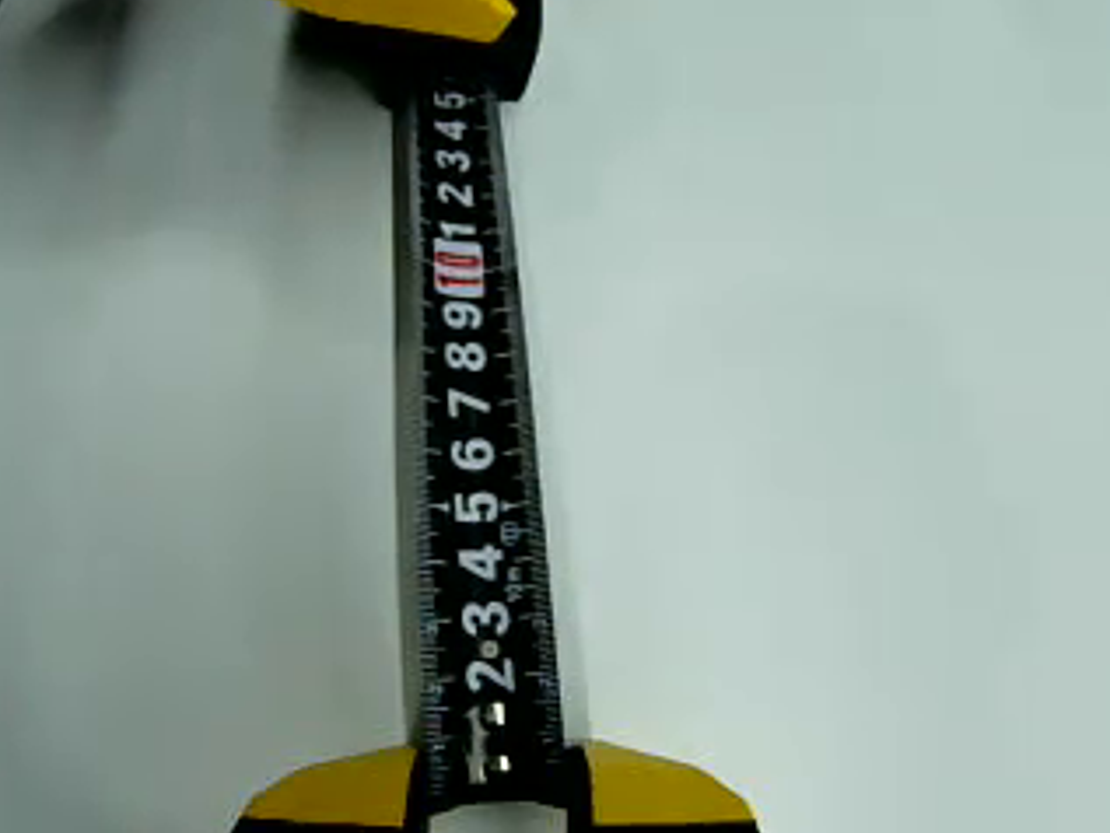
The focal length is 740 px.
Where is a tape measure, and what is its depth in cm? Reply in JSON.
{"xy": [484, 645], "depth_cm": 10.9}
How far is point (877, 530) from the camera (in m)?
0.138
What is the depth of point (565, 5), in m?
0.192
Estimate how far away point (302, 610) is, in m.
0.133
